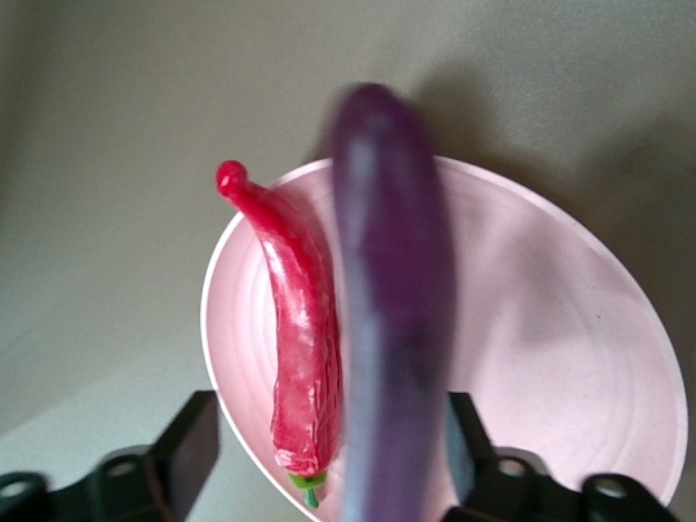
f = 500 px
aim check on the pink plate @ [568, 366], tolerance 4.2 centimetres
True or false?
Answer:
False
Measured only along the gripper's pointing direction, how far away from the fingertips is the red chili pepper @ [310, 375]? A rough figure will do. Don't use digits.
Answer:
Five centimetres
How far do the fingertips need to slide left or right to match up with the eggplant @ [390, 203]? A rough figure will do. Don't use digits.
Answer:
Right by two centimetres
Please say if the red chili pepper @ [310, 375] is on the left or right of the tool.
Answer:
Left
